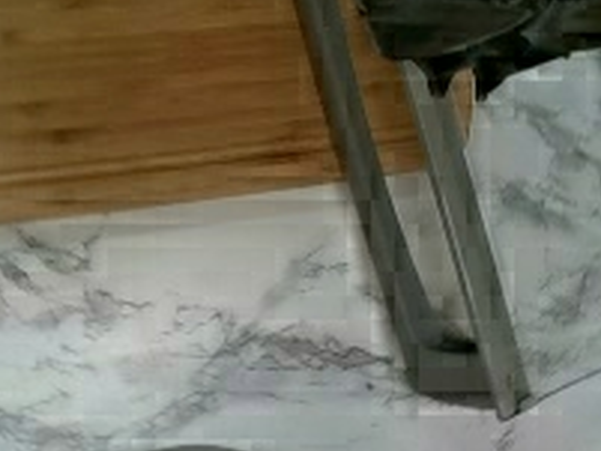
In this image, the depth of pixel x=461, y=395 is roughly 43 centimeters.
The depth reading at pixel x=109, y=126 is 45 centimeters.
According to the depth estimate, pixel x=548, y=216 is 52 centimeters from the camera.
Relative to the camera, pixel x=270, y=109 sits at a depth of 47 centimeters.
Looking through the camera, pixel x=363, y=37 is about 48 centimeters away.
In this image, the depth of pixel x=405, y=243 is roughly 46 centimeters.
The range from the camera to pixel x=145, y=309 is 46 centimeters.
